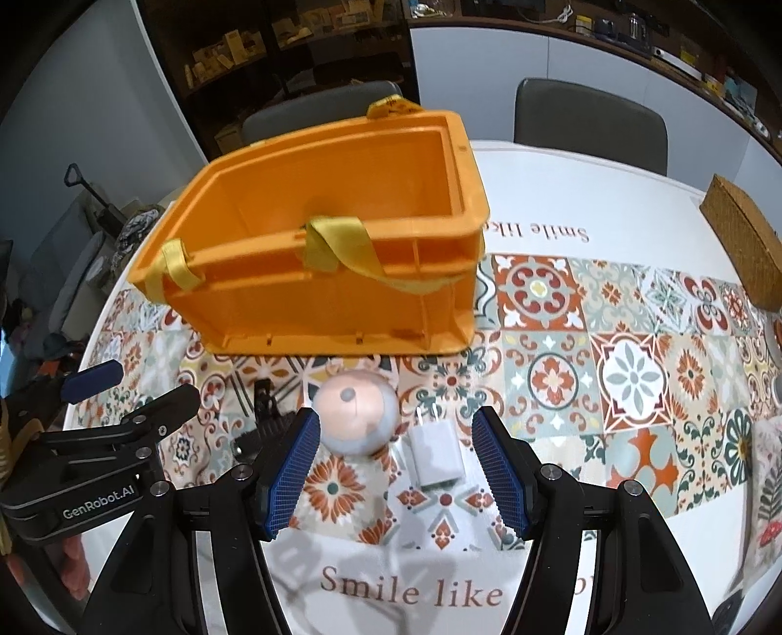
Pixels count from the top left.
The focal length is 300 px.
closer one? the orange bin at (397, 177) / the white block at (433, 442)
Answer: The closer one is the white block.
Judging by the image, how wide do you think the white block at (433, 442) is?
Answer: The white block at (433, 442): about 1.4 inches.
Tell me how far it is between the white block at (433, 442) and the orange bin at (397, 177).
Answer: Just about 10.3 inches.
